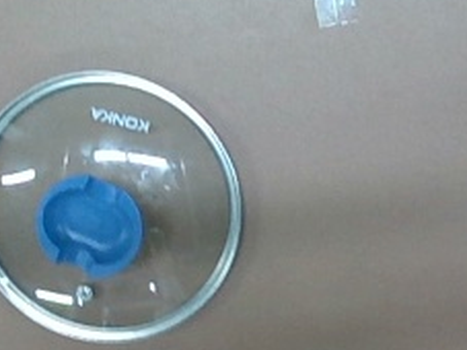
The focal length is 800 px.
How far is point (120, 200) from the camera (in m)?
0.453
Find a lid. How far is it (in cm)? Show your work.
Position in the image: (105, 208)
Edge pixels: (6, 109), (202, 305)
Apparent span = sqrt((202 - 6)**2 + (305 - 109)**2) = 277 px
True span ~ 17.1 cm
Depth = focal length * true span / apparent span = 800 * 17.1 / 277 = 49.4 cm
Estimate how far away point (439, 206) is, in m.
0.507
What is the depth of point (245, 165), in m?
0.499
